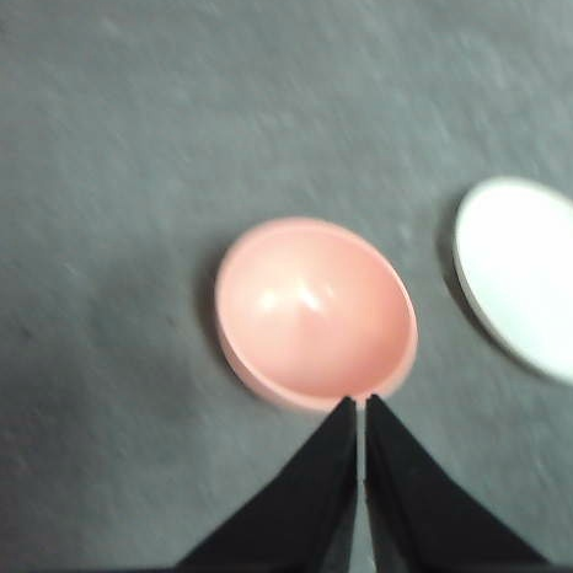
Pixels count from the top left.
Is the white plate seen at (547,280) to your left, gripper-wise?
no
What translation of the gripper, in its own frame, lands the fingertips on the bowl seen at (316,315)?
left: 31 mm, down: 82 mm, forward: 235 mm
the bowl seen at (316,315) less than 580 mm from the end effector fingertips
yes
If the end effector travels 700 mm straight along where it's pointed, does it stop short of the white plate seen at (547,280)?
no
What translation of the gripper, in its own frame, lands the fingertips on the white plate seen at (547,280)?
right: 164 mm, down: 105 mm, forward: 361 mm
